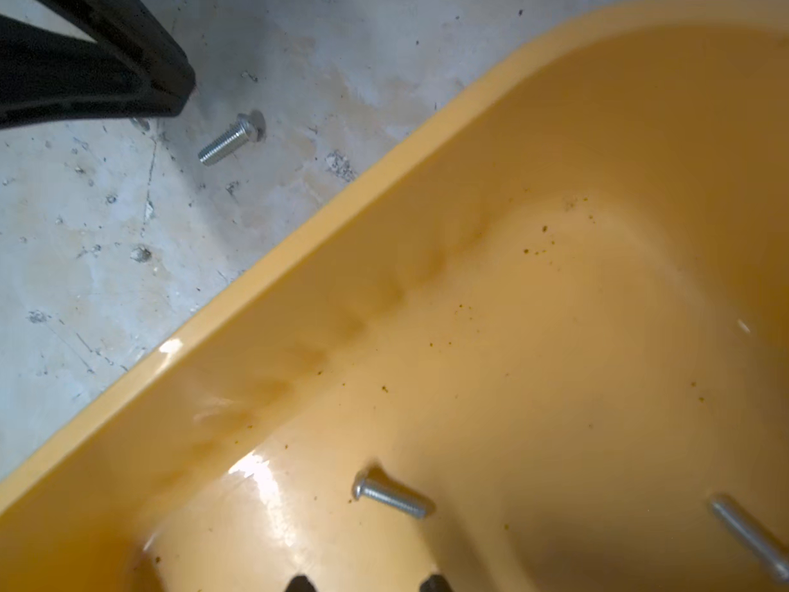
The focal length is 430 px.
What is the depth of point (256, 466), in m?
0.15
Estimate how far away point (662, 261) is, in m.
0.13
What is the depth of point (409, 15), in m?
0.15
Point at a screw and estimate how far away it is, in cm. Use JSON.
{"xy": [243, 133], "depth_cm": 15.6}
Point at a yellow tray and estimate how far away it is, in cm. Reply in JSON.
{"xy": [616, 307], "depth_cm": 12.9}
